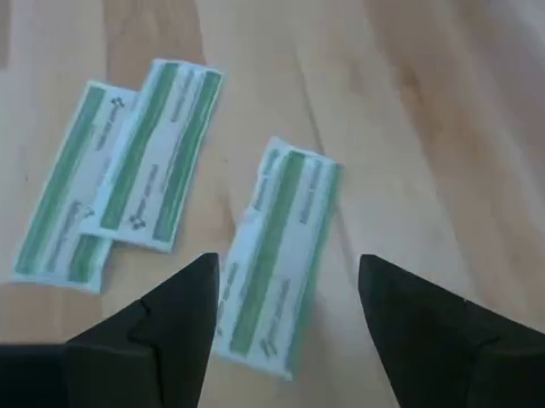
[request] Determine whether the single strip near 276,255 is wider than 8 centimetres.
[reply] No
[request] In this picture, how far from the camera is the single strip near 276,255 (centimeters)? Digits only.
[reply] 14.3
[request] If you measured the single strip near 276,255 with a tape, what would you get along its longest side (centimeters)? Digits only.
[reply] 8.9
